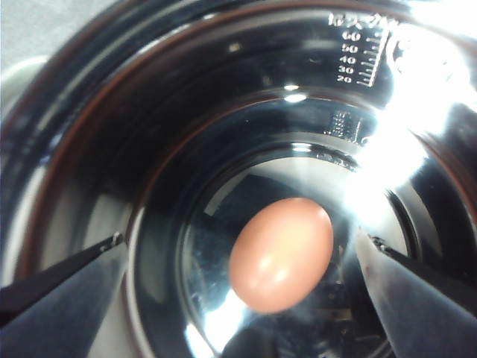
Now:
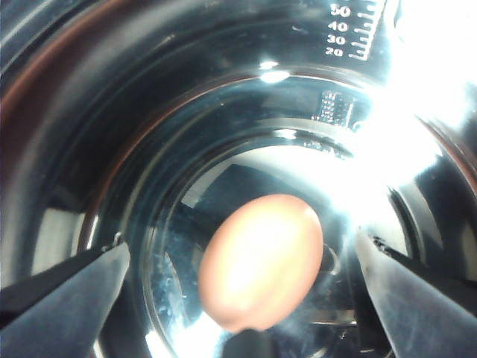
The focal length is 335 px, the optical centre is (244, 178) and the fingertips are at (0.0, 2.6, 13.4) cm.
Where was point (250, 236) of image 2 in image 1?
[270, 232]
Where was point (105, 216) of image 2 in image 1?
[148, 210]
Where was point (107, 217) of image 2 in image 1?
[150, 211]
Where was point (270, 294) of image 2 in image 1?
[288, 282]
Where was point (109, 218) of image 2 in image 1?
[151, 213]
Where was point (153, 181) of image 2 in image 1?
[188, 184]
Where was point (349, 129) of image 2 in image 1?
[357, 143]
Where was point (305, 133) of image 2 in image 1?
[318, 146]
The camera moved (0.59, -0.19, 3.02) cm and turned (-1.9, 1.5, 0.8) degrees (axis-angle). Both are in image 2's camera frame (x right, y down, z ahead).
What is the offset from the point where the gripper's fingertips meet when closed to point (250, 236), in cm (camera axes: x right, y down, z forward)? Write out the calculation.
Same point in image 1: (270, 232)
Lens distortion: small
Without the rotation = (270, 232) rotated by (1.9, -1.5, -0.8) degrees = (262, 220)
Shift in y = 220 - 236 = -16 px
Pixels from centre = 220 - 178 = 42 px
Depth = (focal length · move down - pixels from centre · move ahead) / shift = (335 · (-0.19) - 42 · 3.02) / (-16) = (-63.65 - 126.84) / (-16) = -190.49 / (-16) = 11.9 cm
Right of the camera = (x - centre x) · depth / focal length = (250 - 244) · 11.9 / 335 = 0.2 cm
Down from the camera = (y - centre y) · depth / focal length = (236 - 178) · 11.9 / 335 = 2.1 cm
Offset = (right, down, depth) - fingertips = (0.2, 2.1, 11.9) - (0.0, 2.6, 13.4) = (0.2, -0.5, -1.5) cm
Between the fingers? maybe
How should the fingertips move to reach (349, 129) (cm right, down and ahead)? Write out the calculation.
Same point in image 1: (357, 143)
Lens distortion: small
Without the rotation = (357, 143) rotated by (1.9, -1.5, -0.8) degrees = (347, 131)
Shift in x = 347 - 349 = -2 px, too small to triangulate
Estimated depth ≈ 17.9 cm
Right of the camera = (x - centre x) · depth / focal length = (349 - 244) · 17.9 / 335 = 5.6 cm
Down from the camera = (y - centre y) · depth / focal length = (129 - 178) · 17.9 / 335 = -2.6 cm
Offset = (right, down, depth) - fingertips = (5.6, -2.6, 17.9) - (0.0, 2.6, 13.4) = (5.6, -5.2, 4.5) cm
Between the fingers? no
